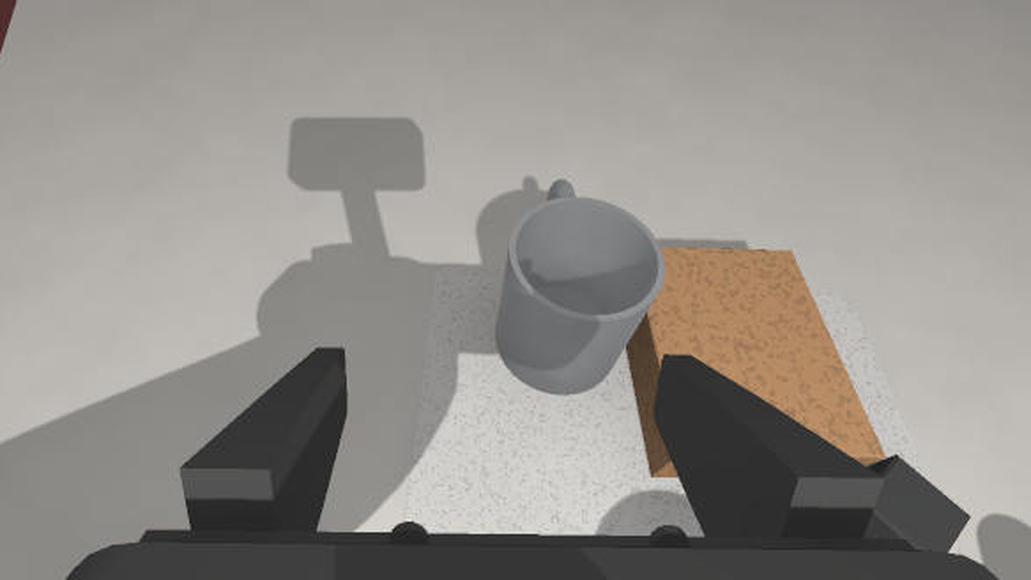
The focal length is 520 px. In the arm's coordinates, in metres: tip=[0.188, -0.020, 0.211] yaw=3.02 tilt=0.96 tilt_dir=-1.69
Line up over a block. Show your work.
Block: pixel (913, 510)
Spot straight below the gripper: (472, 516)
Offset right in the picture ≈ 0.190 m
Offset up in the picture ≈ 0.000 m
Picture right, in the arm's axes = (cos(yaw), sin(yaw)) = (cos(3.02), sin(3.02)) = (-0.993, 0.121)
Picture up, in the arm's axes = (-sin(yaw), cos(yaw)) = (-0.121, -0.993)
Move = offset right × picture right + offset up × picture up = 0.190 × (-0.993, 0.121) + 0.000 × (-0.121, -0.993) = (-0.189, 0.023) m
Goal = tip + move = (0.188, -0.020) + (-0.189, 0.023) = (-0.001, 0.003) m
Distance to move = √((-0.189)² + 0.023²) = 0.190 m
Already lined up (within 0.02 m)? 0.190 ≥ 0.02, so no
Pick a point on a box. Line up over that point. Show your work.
Box: pixel (748, 343)
Spot straight below the gripper: (472, 516)
Offset right in the picture ≈ 0.138 m
Offset up in the picture ≈ 0.075 m
Picture right, in the arm's axes = (cos(yaw), sin(yaw)) = (cos(3.02), sin(3.02)) = (-0.993, 0.121)
Picture up, in the arm's axes = (-sin(yaw), cos(yaw)) = (-0.121, -0.993)
Move = offset right × picture right + offset up × picture up = 0.138 × (-0.993, 0.121) + 0.075 × (-0.121, -0.993) = (-0.146, -0.058) m
Goal = tip + move = (0.188, -0.020) + (-0.146, -0.058) = (0.042, -0.078) m
Distance to move = √((-0.146)² + (-0.058)²) = 0.157 m
Already lined up (within 0.02 m)? 0.157 ≥ 0.02, so no
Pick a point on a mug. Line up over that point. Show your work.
Mug: pixel (579, 276)
Spot straight below the gripper: (472, 516)
Offset right in the picture ≈ 0.063 m
Offset up in the picture ≈ 0.129 m
Picture right, in the arm's axes = (cos(yaw), sin(yaw)) = (cos(3.02), sin(3.02)) = (-0.993, 0.121)
Picture up, in the arm's axes = (-sin(yaw), cos(yaw)) = (-0.121, -0.993)
Move = offset right × picture right + offset up × picture up = 0.063 × (-0.993, 0.121) + 0.129 × (-0.121, -0.993) = (-0.078, -0.120) m
Goal = tip + move = (0.188, -0.020) + (-0.078, -0.120) = (0.110, -0.140) m
Distance to move = √((-0.078)² + (-0.120)²) = 0.143 m
Already lined up (within 0.02 m)? 0.143 ≥ 0.02, so no
